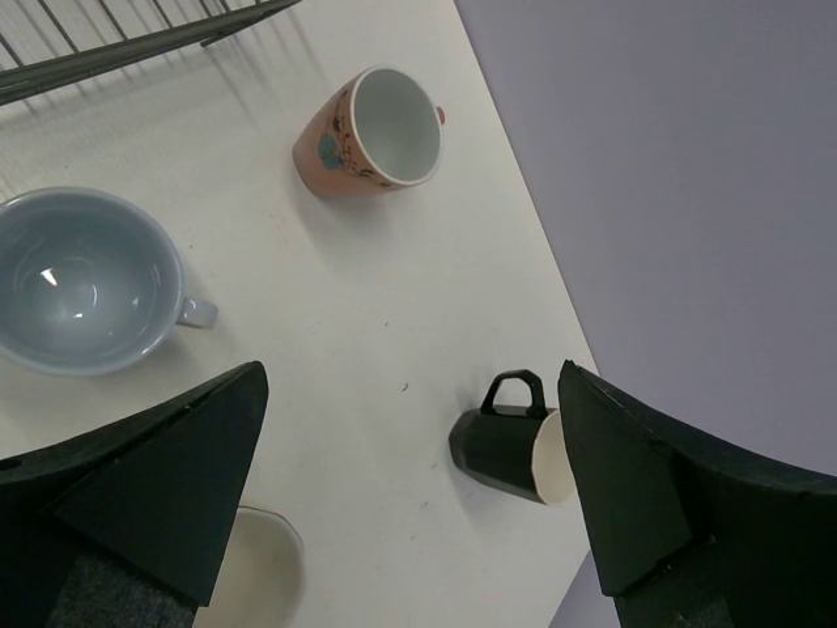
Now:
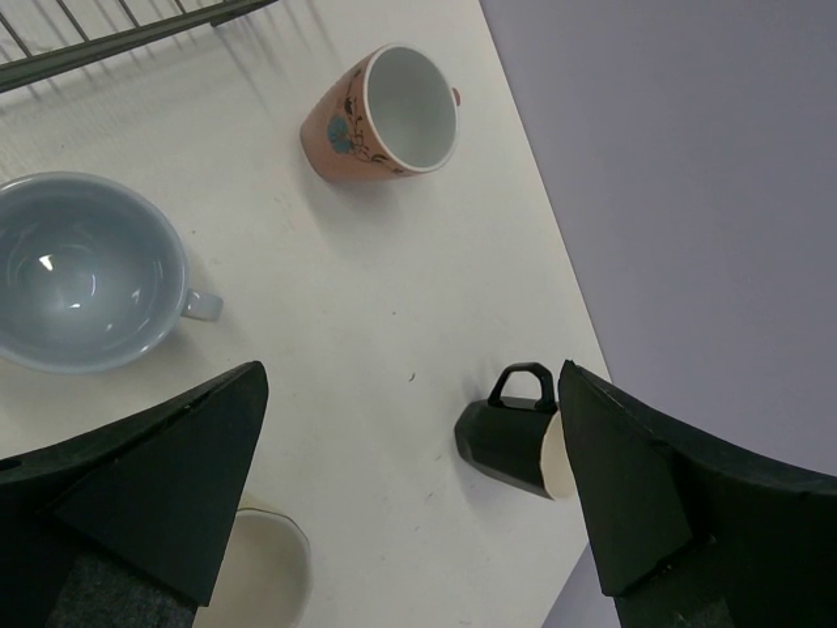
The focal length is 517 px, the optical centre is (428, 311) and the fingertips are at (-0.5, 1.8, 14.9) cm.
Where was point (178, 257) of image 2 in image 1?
[175, 266]
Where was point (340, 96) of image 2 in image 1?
[329, 115]
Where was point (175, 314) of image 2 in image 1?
[173, 319]
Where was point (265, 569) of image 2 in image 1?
[262, 571]
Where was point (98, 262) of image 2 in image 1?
[99, 273]
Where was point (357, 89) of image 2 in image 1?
[344, 108]
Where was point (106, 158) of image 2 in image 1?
[103, 173]
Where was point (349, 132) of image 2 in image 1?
[338, 149]
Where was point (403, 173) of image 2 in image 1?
[390, 186]
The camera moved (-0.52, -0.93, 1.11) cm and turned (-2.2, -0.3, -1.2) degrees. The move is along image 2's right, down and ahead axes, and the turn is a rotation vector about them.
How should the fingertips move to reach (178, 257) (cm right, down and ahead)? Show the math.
Match in image 1: (175, 266)
Lens distortion: small
With the camera's turn undone = (175, 266) rotated by (2.2, 0.3, 1.2) degrees = (178, 241)
Shift in y = 241 - 257 = -16 px
Pixels from centre = 241 - 311 = -70 px
Depth = (focal length × move down - pixels from centre × move ahead) / shift = (517 × (-0.93) - (-70) × 1.11) / (-16) = (-480.81 - (-77.7)) / (-16) = -403.11 / (-16) = 25.2 cm
Right of the camera = (x - centre x) × depth / focal length = (178 - 428) × 25.2 / 517 = -12.2 cm
Down from the camera = (y - centre y) × depth / focal length = (257 - 311) × 25.2 / 517 = -2.6 cm
From the fingertips = (right, down, depth) - fingertips = (-12.2, -2.6, 25.2) - (-0.5, 1.8, 14.9) = (-11.7, -4.4, 10.3) cm
Between the fingers? no
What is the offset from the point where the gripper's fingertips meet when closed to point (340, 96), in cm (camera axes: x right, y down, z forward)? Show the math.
Match in image 1: (329, 115)
Lens distortion: small
With the camera's turn undone = (329, 115) rotated by (2.2, 0.3, 1.2) degrees = (335, 90)
Shift in y = 90 - 96 = -6 px, too small to triangulate
Depth ≈ 32.6 cm
Right of the camera ≈ -5.6 cm
Down from the camera ≈ -13.7 cm
From the fingertips = (right, down, depth) - fingertips = (-5.6, -13.7, 32.6) - (-0.5, 1.8, 14.9) = (-5.1, -15.5, 17.7) cm
Between the fingers? no
